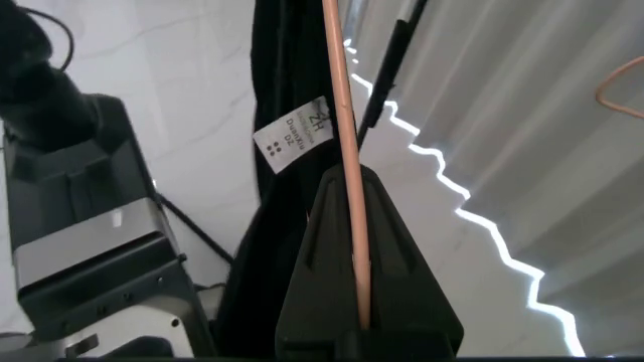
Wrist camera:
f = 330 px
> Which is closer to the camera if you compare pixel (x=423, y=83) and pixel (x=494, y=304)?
pixel (x=494, y=304)
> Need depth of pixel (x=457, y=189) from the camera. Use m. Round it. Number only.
1.4
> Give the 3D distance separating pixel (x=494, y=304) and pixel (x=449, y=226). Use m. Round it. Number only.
0.3
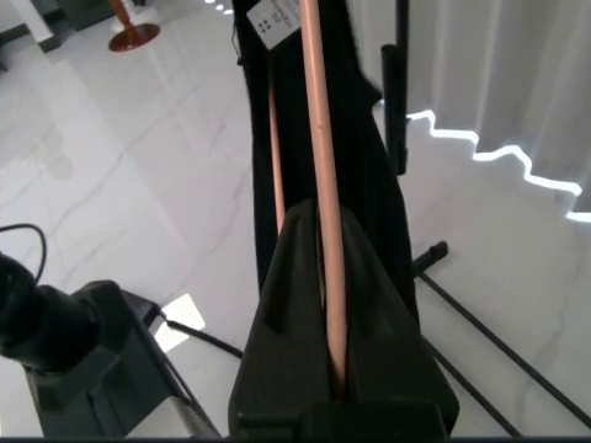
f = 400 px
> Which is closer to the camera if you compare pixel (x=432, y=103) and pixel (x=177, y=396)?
pixel (x=177, y=396)
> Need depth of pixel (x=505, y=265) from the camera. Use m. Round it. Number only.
1.2
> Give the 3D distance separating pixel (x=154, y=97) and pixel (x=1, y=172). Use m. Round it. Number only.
0.9
